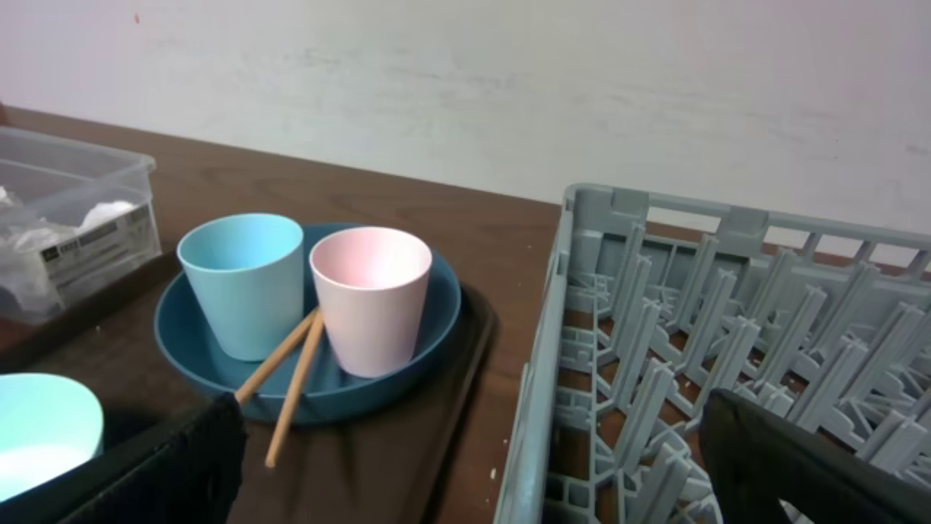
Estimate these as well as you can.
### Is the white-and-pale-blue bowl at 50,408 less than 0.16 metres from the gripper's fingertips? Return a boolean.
false

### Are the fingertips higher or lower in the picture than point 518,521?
Higher.

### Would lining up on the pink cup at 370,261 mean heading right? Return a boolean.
false

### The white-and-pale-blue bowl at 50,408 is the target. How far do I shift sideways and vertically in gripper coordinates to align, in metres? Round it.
Left 0.21 metres, down 0.10 metres.

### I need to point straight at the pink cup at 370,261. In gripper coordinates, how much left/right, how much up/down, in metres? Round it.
Left 0.06 metres, down 0.06 metres.

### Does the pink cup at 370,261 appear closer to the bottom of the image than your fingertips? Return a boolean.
False.

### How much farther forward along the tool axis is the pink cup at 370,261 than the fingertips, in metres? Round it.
About 0.22 metres.

